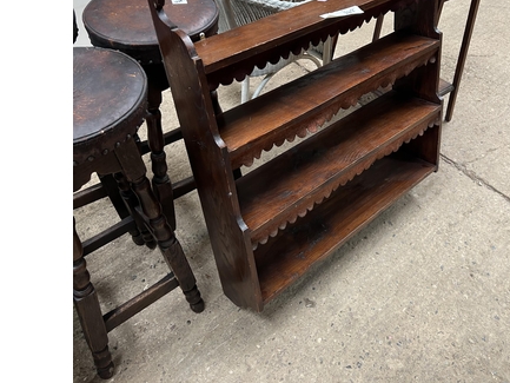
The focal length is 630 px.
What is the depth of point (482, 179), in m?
2.27
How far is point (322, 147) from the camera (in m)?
1.83
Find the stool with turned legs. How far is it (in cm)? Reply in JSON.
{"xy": [140, 45], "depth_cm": 158.2}
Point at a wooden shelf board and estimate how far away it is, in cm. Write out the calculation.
Location: (320, 94)
Opposite edges: (224, 142), (436, 40)
Apparent size = √((436 - 224)² + (142 - 40)²) = 235 px
Actual size ≈ 60.5 cm
Depth = focal length · actual size / apparent size = 630 · 60.5 / 235 = 162.2 cm
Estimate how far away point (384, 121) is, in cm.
192.4
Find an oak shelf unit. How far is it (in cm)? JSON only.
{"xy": [312, 126], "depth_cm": 158.3}
